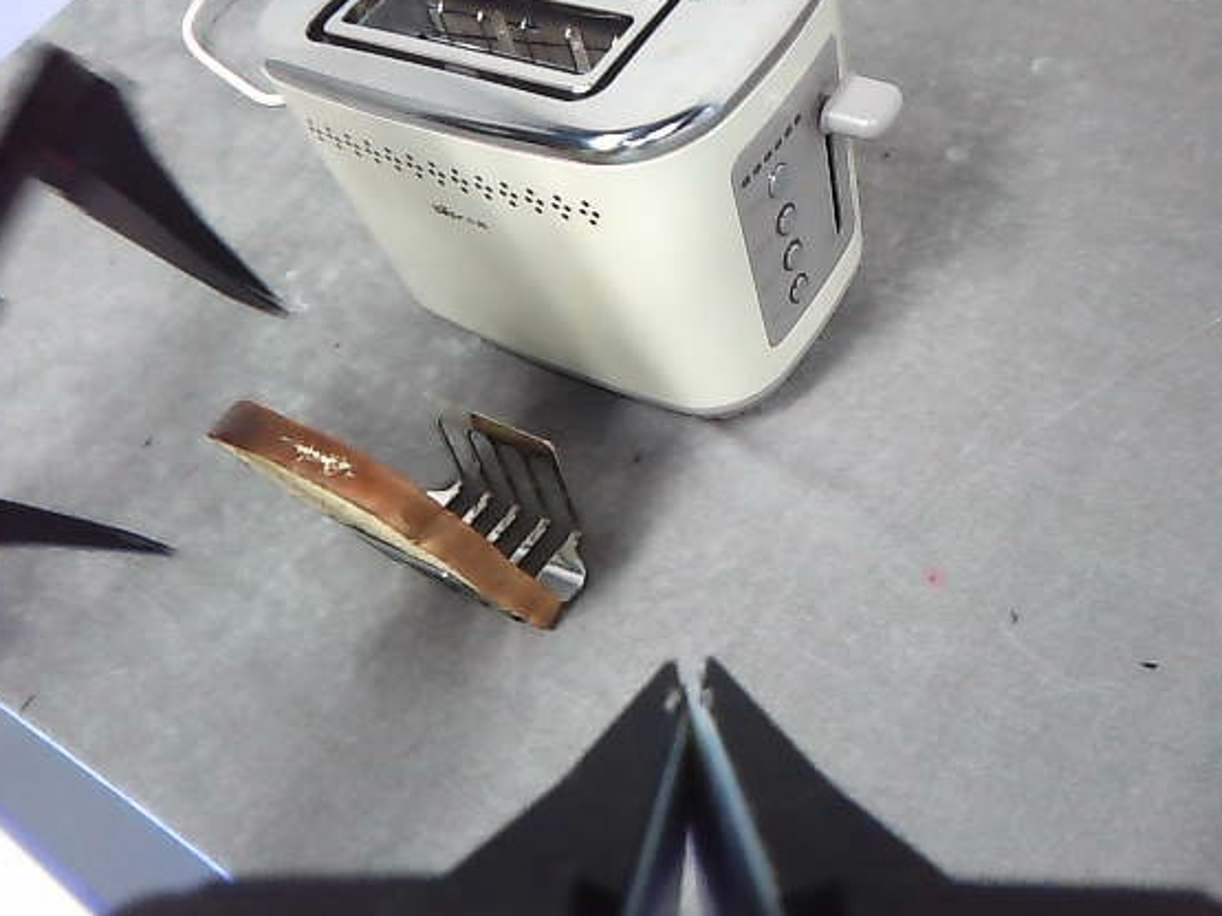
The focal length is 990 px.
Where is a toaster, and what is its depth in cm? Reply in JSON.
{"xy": [593, 161], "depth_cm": 35.6}
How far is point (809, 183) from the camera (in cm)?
41.8
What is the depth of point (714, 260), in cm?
39.8
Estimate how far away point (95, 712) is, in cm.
48.4
